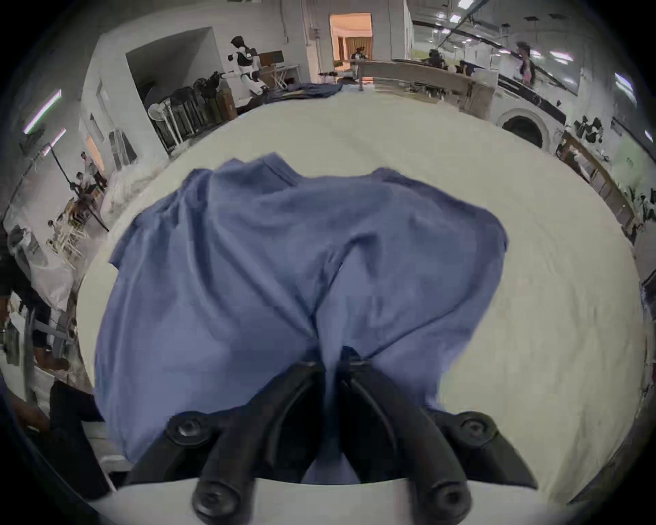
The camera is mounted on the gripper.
### How far is the surface at (287, 336) from where the picture was taken? Report lengths in millimetres. Tell me briefly.
From the lens, the surface at (287, 336) is about 147 millimetres away.

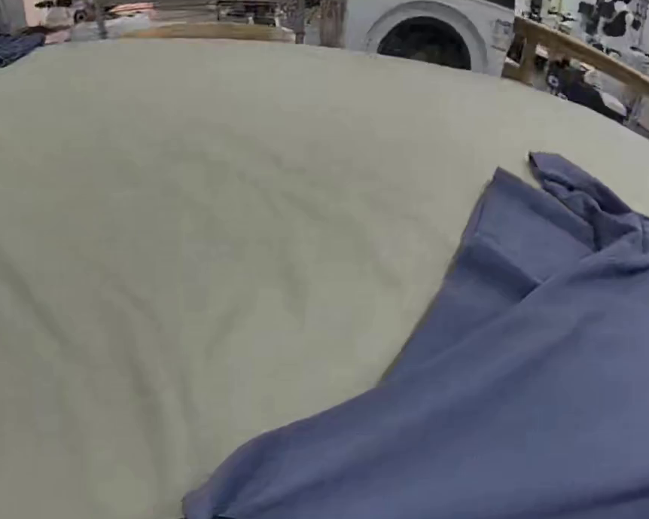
### How far is the surface at (276, 354) from where the picture was taken? Report lengths in millimetres. Tell me briefly.
From the lens, the surface at (276, 354) is about 205 millimetres away.

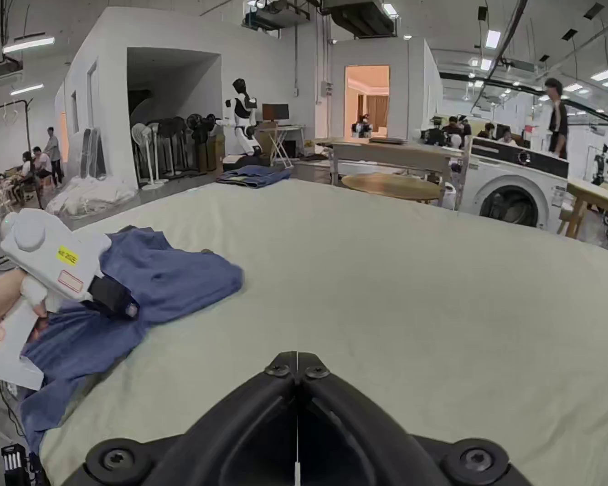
### How far is the surface at (413, 147) from where the picture was taken? Report lengths in millimetres. Tell me briefly.
From the lens, the surface at (413, 147) is about 1318 millimetres away.

